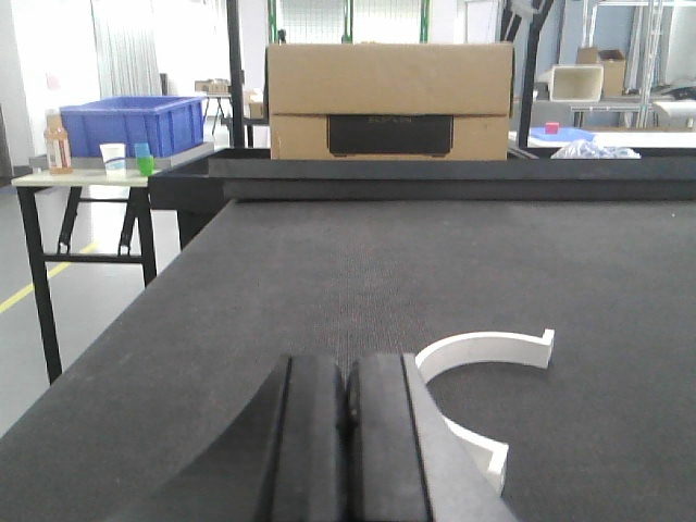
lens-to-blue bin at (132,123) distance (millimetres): 1580
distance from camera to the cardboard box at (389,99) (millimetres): 1010
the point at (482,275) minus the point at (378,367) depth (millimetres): 555
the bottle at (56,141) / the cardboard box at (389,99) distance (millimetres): 987
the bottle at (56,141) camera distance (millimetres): 1484
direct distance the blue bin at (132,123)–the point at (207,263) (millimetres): 1032
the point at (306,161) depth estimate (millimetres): 1012
